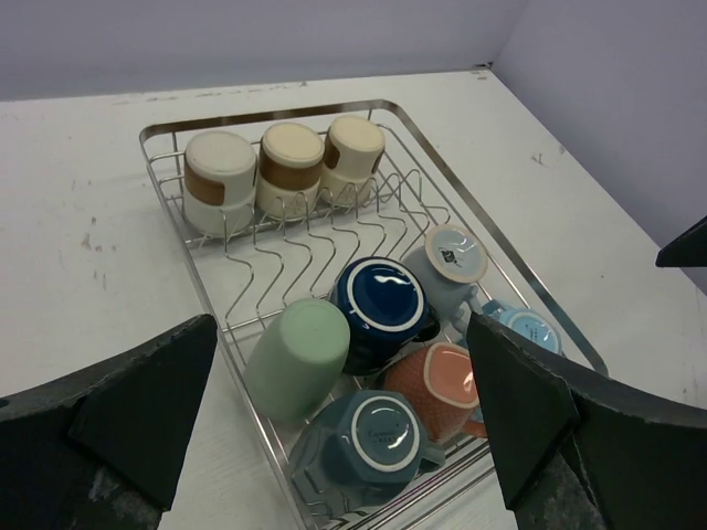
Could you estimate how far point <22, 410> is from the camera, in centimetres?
7.0 cm
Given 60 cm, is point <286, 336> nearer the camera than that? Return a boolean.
true
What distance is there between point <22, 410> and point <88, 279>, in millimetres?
402 mm
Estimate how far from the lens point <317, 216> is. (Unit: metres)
0.537 m
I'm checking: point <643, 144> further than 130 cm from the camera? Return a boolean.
false
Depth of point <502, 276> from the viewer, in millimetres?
576 mm
